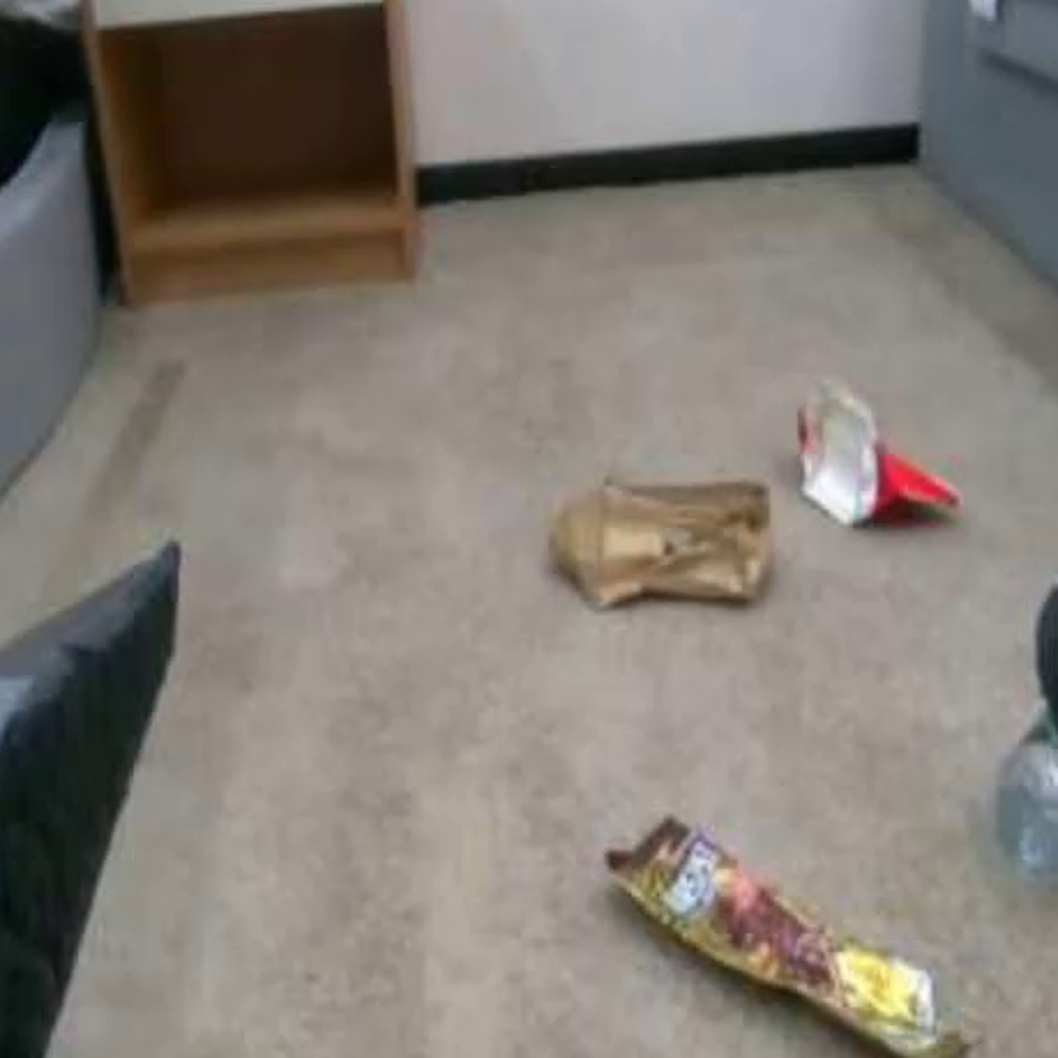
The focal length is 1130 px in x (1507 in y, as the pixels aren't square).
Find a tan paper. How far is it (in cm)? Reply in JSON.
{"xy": [625, 542], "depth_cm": 92.4}
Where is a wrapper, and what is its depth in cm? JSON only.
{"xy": [685, 881], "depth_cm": 66.9}
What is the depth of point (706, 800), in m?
0.74
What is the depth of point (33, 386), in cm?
118.4
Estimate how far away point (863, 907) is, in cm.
66.4
